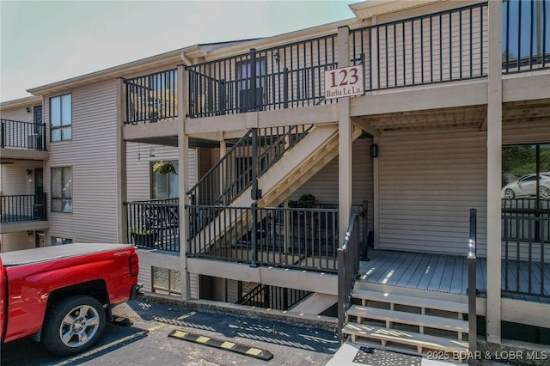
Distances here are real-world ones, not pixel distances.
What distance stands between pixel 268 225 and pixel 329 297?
1.64 meters

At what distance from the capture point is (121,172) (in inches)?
286

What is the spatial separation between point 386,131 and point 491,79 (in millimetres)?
3255

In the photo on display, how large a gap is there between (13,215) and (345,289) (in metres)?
15.8

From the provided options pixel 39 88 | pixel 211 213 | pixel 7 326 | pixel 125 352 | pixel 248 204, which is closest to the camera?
pixel 7 326

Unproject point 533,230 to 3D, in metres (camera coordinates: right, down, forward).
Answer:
(4.88, 0.90, 6.06)

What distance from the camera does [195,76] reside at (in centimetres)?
656

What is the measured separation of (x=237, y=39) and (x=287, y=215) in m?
8.04

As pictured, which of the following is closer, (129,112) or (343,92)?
(343,92)

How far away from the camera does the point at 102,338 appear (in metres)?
4.56

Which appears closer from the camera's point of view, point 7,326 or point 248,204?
point 7,326

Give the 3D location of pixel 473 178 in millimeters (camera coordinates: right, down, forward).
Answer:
(4045, -96, 6523)

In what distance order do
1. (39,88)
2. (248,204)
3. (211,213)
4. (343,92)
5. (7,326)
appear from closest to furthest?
1. (7,326)
2. (343,92)
3. (248,204)
4. (211,213)
5. (39,88)

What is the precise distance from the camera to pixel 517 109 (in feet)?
15.8

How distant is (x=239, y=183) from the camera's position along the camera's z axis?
6543 mm

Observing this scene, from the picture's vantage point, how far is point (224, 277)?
5988mm

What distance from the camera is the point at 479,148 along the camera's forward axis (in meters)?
6.48

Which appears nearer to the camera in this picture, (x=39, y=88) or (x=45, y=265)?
(x=45, y=265)

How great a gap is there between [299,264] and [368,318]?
4.63 ft

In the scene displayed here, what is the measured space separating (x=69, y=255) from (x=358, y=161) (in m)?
6.20

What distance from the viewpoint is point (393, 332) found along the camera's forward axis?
3996 mm

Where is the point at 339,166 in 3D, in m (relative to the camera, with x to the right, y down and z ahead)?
(1.00, -0.26, 4.97)

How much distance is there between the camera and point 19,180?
1633cm
